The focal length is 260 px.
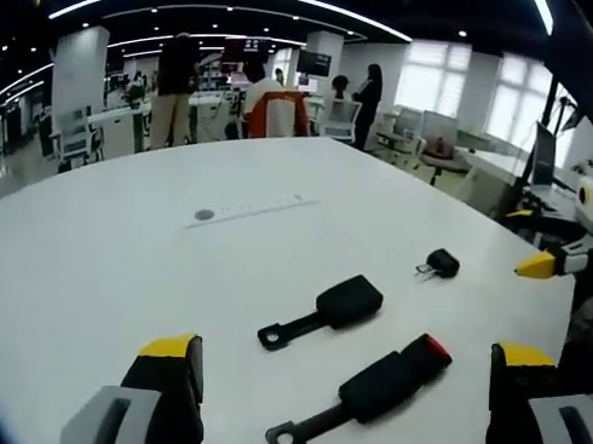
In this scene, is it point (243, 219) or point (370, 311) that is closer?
point (370, 311)

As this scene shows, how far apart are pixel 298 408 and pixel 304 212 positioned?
382 millimetres

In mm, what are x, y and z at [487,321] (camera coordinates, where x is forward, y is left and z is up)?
(280, -273, -149)

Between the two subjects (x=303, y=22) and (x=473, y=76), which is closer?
(x=473, y=76)

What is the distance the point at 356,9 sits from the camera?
3.644 m

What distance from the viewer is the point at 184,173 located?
26.24 inches

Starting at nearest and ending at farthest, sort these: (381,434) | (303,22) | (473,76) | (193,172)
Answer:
1. (381,434)
2. (193,172)
3. (473,76)
4. (303,22)

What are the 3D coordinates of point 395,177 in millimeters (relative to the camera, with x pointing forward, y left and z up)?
(788, -319, 149)

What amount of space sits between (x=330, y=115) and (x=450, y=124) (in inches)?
62.27

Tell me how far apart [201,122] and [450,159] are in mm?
2979

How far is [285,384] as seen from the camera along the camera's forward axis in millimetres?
219

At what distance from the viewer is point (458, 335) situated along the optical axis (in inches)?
10.38

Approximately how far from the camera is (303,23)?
4.824 metres

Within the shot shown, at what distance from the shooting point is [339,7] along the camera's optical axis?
11.752 ft

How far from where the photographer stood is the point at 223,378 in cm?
21.7

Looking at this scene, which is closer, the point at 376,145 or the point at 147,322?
the point at 147,322

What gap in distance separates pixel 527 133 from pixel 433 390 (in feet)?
15.465

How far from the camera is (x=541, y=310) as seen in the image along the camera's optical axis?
0.280m

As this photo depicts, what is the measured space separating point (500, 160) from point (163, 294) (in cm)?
266.5

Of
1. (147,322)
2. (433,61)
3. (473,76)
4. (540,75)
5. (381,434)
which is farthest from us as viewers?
(433,61)

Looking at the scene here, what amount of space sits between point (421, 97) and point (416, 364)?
5.578 metres

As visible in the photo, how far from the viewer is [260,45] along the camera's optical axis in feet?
9.372

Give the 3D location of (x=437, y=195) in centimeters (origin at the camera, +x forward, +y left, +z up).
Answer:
(69.5, -42.6, 8.3)
